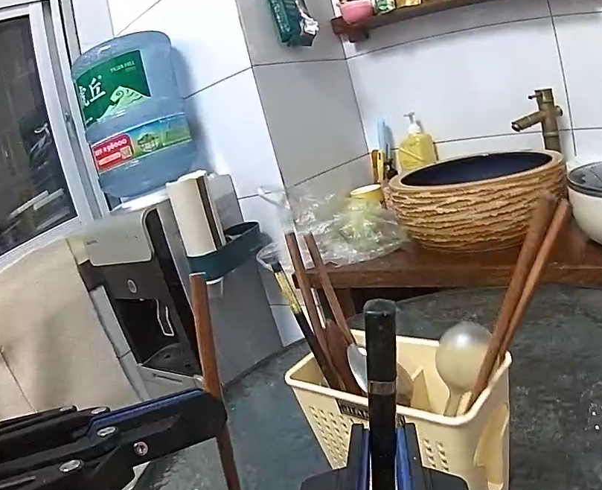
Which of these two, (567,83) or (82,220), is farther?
(82,220)

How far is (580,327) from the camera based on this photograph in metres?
0.505

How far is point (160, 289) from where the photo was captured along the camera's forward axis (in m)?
1.007

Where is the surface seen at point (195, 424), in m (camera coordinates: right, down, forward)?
(-0.042, 0.066, 0.161)

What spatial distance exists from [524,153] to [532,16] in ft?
1.198

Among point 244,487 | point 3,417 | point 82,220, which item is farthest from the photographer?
point 82,220

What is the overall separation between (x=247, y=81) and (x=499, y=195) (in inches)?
24.01

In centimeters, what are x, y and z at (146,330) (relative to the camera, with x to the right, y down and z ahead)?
(-42.1, 21.4, 117.7)

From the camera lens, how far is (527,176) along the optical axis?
747mm

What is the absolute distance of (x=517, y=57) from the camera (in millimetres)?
999

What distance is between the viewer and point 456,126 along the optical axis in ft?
3.808

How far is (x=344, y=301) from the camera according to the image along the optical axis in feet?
3.329

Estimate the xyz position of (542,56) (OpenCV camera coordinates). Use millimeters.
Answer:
(566, -493, 960)

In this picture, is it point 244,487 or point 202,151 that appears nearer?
point 244,487

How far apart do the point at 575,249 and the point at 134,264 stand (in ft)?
3.066

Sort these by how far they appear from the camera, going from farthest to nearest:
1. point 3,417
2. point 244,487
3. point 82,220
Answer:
1. point 82,220
2. point 3,417
3. point 244,487

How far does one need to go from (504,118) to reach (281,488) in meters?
1.033

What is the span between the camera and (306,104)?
113.1 centimetres

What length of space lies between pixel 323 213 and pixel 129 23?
0.834 meters

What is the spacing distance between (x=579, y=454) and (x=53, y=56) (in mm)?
1454

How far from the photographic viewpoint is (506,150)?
1104 millimetres

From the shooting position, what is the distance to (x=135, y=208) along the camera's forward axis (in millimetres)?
1017

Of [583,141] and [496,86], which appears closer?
[583,141]
